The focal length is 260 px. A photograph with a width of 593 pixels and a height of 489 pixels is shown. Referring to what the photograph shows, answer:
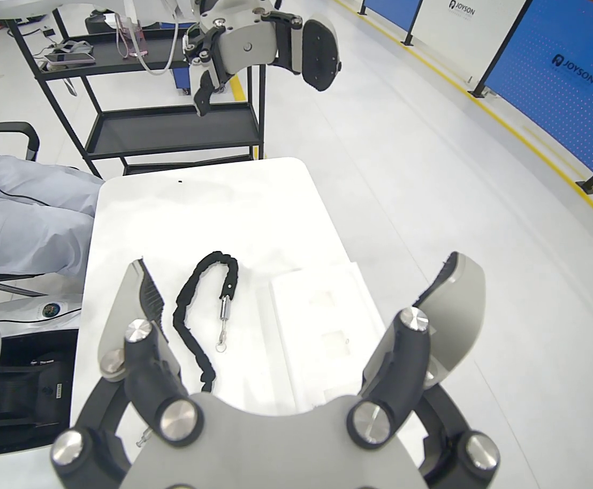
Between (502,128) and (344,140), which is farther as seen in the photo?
(502,128)

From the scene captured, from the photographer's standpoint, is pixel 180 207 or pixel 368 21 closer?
pixel 180 207

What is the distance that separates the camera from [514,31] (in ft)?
7.073

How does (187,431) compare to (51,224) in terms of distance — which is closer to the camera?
(187,431)

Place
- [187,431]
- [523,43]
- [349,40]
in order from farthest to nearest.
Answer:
[349,40] → [523,43] → [187,431]

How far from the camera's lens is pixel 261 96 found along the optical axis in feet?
3.351

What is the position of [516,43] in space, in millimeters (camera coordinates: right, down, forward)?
(2042, -1865, 2176)

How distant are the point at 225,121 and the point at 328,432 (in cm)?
140.3

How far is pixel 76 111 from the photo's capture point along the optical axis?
183.2cm

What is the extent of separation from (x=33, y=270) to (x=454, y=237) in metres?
1.896

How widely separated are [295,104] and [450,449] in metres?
2.386

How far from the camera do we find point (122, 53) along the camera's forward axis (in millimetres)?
875

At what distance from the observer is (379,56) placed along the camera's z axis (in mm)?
2953

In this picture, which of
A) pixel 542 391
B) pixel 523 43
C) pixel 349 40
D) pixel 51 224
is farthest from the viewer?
pixel 349 40

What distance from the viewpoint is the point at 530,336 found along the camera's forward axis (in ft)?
4.010

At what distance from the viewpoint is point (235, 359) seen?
1.583 ft

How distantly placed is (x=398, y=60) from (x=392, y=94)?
38.40 inches

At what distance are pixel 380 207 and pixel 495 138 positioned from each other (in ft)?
5.225

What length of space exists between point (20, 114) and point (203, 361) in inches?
107.04

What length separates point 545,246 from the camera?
156.7 cm

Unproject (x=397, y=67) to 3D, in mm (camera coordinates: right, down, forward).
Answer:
(1153, -2025, 2842)

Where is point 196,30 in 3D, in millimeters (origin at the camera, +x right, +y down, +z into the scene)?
(-102, -219, 244)

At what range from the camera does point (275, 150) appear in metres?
1.745
